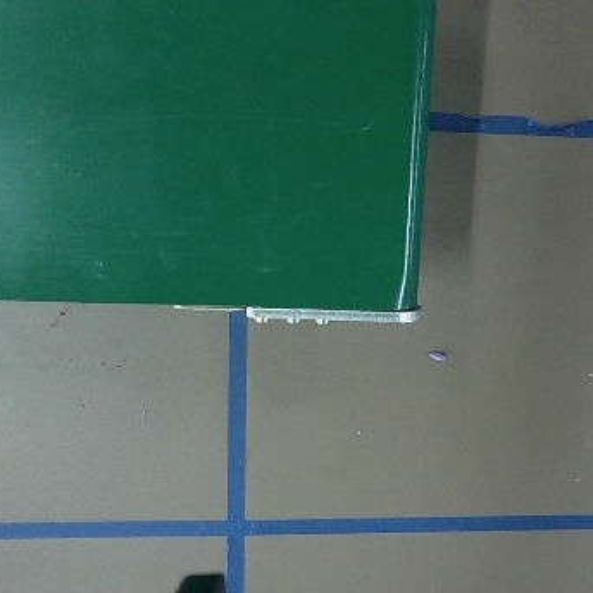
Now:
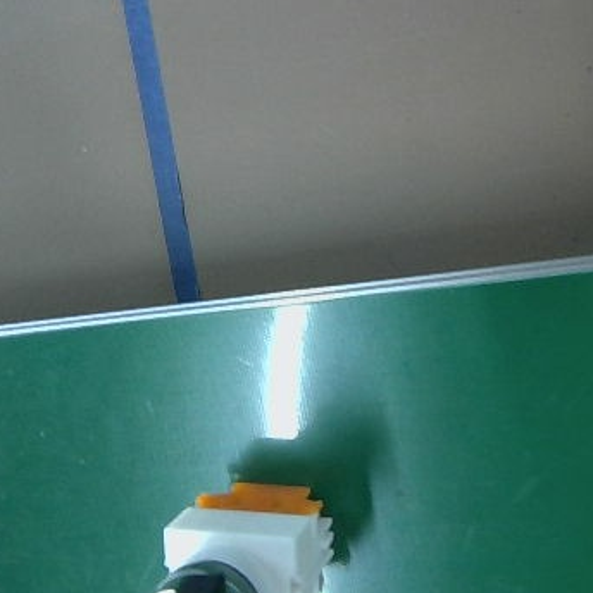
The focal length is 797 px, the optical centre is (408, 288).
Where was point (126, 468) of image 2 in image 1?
out of view
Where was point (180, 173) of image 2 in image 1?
out of view
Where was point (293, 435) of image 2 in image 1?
out of view
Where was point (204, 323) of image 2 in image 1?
out of view
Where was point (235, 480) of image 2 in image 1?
out of view
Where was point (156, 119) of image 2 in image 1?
out of view
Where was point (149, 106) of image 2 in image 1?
out of view
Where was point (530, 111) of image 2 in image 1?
out of view
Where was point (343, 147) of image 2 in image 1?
out of view
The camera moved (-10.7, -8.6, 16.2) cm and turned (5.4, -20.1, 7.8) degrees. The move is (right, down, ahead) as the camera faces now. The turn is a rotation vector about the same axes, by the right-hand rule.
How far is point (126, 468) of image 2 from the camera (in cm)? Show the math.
Same point in image 1: out of view, so can't triangulate
Depth ≈ 25.1 cm
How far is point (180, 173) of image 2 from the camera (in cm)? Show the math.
Same point in image 1: out of view, so can't triangulate
Depth ≈ 30.4 cm
